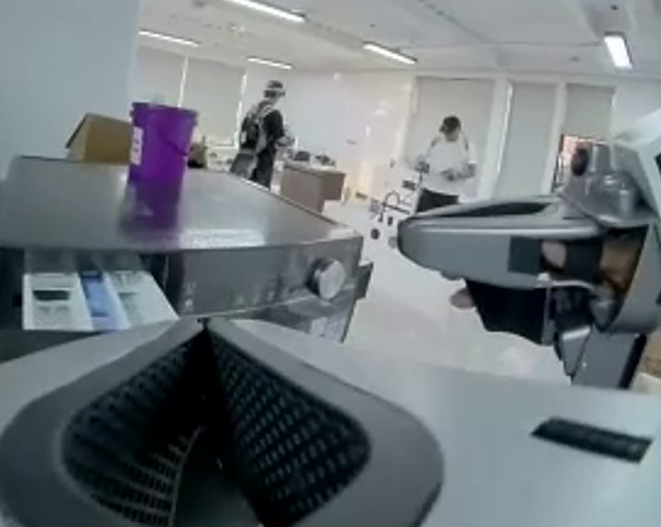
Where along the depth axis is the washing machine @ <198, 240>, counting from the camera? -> About 487 millimeters.
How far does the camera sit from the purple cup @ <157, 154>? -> About 713 millimeters.
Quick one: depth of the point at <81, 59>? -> About 1225 millimeters.
